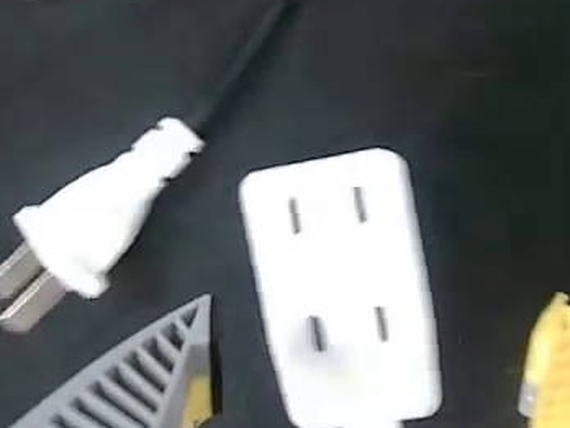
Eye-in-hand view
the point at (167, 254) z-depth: 157 millimetres
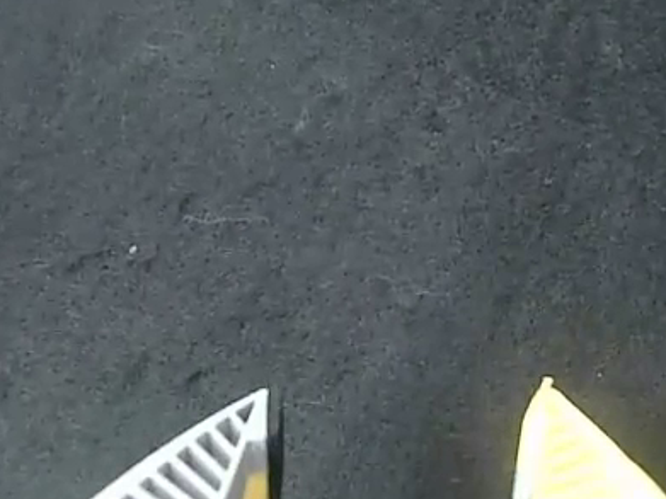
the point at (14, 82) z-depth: 209 millimetres
